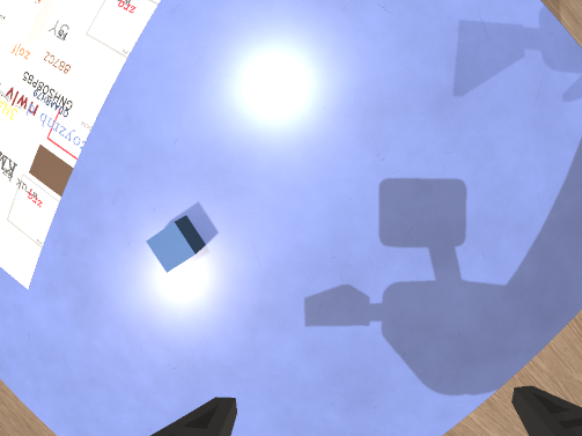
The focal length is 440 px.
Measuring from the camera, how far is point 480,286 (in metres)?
0.294

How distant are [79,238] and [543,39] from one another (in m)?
0.373

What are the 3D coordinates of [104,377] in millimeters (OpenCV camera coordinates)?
(-159, 136, 338)

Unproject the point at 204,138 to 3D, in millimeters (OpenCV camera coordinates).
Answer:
(-59, -54, 293)

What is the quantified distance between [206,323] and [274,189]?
0.369ft

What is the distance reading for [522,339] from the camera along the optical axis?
0.299m

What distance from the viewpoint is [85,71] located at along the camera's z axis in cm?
29.2

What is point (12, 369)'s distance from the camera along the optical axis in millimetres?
350

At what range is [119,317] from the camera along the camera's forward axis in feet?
1.066

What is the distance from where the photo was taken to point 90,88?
29.4 cm

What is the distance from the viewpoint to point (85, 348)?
1.098 ft

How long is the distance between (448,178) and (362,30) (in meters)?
0.114

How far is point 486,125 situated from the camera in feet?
0.897

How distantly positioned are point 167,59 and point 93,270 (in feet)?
0.550

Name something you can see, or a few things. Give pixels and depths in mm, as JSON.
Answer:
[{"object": "block", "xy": [176, 243], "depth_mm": 282}]
